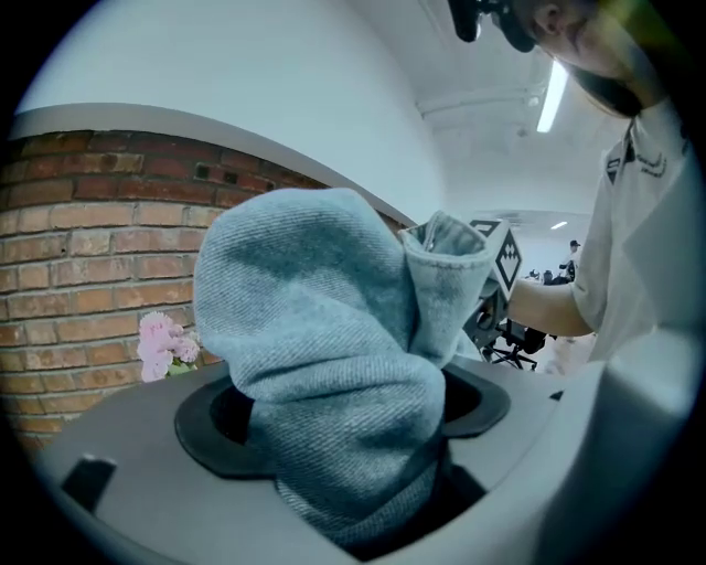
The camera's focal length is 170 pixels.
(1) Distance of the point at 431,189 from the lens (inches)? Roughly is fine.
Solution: 57
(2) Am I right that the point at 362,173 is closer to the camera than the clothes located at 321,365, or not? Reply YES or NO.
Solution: NO
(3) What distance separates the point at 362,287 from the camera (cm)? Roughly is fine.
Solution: 9
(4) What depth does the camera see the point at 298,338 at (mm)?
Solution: 65
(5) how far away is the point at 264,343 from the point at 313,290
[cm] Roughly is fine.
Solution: 3
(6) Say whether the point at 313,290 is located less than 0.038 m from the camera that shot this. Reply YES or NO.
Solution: NO
